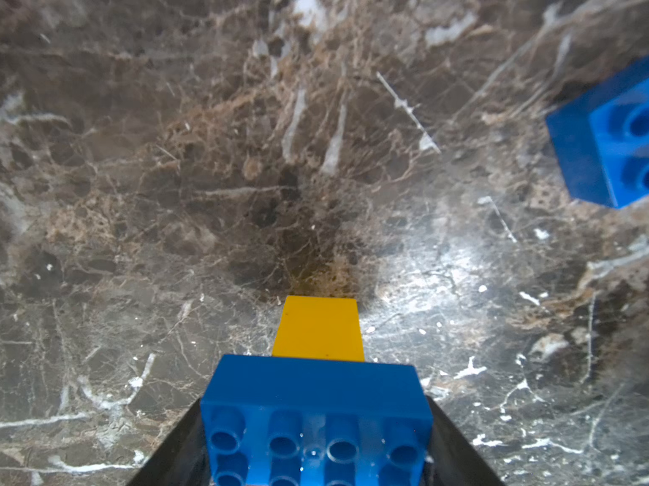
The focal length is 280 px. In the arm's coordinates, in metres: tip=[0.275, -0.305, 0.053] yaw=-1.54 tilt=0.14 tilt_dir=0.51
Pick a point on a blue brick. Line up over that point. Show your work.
Blue brick: pixel (316, 394)
Going straight down, the gripper lands at: (312, 413)
Error right in the image ≈ 0.002 m
Error up in the image ≈ 0.017 m
Image right, in the arm's axes = (cos(yaw), sin(yaw)) = (cos(-1.54), sin(-1.54)) = (0.031, -1.000)
Image up, in the arm's axes = (-sin(yaw), cos(yaw)) = (1.000, 0.031)
Move = error right × image right + error up × image up = 0.002 × (0.031, -1.000) + 0.017 × (1.000, 0.031) = (0.017, -0.001) m
Target = tip + move = (0.275, -0.305) + (0.017, -0.001) = (0.292, -0.306) m
Distance to move = √(0.017² + (-0.001)²) = 0.017 m
Lined up before the move (within 0.02 m)? 0.017 < 0.02, so yes
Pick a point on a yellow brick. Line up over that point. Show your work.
Yellow brick: pixel (318, 328)
Going straight down, the gripper lands at: (312, 413)
Error right in the image ≈ 0.002 m
Error up in the image ≈ 0.018 m
Image right, in the arm's axes = (cos(yaw), sin(yaw)) = (cos(-1.54), sin(-1.54)) = (0.031, -1.000)
Image up, in the arm's axes = (-sin(yaw), cos(yaw)) = (1.000, 0.031)
Move = error right × image right + error up × image up = 0.002 × (0.031, -1.000) + 0.018 × (1.000, 0.031) = (0.018, -0.001) m
Target = tip + move = (0.275, -0.305) + (0.018, -0.001) = (0.293, -0.306) m
Distance to move = √(0.018² + (-0.001)²) = 0.018 m
Lined up before the move (within 0.02 m)? 0.018 < 0.02, so yes
